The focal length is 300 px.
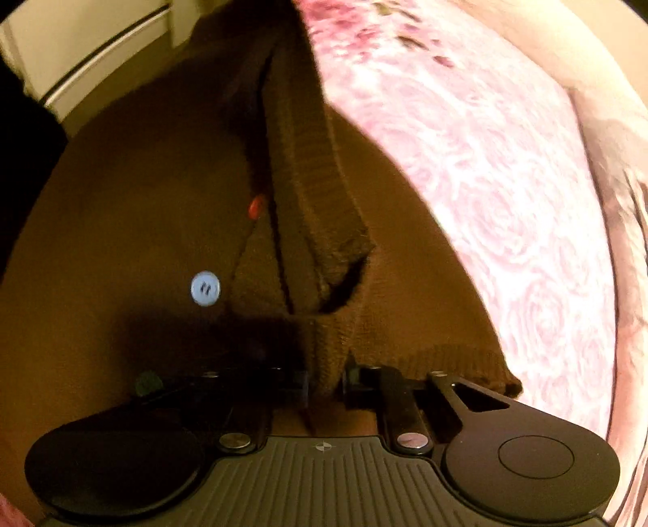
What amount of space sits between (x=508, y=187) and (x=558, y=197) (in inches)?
5.56

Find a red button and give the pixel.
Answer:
(256,207)

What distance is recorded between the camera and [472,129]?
28.5 centimetres

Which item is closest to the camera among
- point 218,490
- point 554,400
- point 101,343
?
point 218,490

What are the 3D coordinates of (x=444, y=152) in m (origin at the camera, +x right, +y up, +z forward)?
(0.121, 0.126, 0.257)

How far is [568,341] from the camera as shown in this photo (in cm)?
25.7

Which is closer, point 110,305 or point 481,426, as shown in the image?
point 481,426

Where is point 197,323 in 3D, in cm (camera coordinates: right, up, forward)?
(-6.0, -2.1, 13.5)

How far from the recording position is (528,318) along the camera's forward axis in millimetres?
245

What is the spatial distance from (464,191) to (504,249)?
0.071 meters

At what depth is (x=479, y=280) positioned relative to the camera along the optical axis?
0.237 meters

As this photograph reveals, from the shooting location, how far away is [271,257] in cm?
14.4

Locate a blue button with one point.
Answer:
(205, 288)

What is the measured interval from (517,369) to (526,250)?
0.418ft

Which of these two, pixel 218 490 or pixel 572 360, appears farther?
pixel 572 360

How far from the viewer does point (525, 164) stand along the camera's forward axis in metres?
0.309

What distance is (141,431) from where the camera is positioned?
0.172 feet

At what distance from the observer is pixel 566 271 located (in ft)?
0.936

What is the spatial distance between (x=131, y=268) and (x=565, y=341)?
40.8 cm
